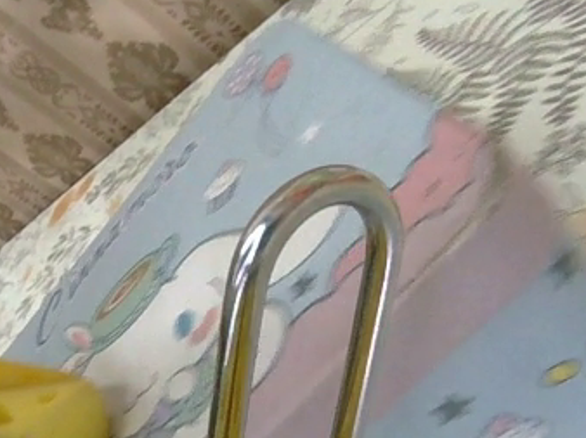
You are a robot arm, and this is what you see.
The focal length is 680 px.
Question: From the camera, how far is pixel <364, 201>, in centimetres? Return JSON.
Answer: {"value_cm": 8.5}

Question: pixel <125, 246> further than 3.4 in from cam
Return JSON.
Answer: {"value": true}

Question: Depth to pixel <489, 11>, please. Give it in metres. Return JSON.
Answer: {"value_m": 0.271}

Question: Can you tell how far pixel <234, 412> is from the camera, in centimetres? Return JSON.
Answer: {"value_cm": 8.0}

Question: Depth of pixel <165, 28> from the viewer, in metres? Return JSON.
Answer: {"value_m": 0.483}

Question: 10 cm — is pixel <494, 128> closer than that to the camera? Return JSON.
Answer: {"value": false}

